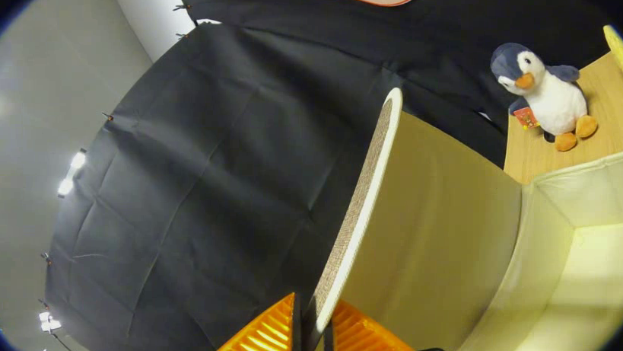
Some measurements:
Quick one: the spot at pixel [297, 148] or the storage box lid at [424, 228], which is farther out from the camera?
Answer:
spot at pixel [297, 148]
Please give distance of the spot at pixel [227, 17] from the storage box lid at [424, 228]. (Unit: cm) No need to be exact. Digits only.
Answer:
119
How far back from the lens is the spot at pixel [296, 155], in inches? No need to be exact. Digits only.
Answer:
30
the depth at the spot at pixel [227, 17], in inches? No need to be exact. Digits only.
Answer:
34
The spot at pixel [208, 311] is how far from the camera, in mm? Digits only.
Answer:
658
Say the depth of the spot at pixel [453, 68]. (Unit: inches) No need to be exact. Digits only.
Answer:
25
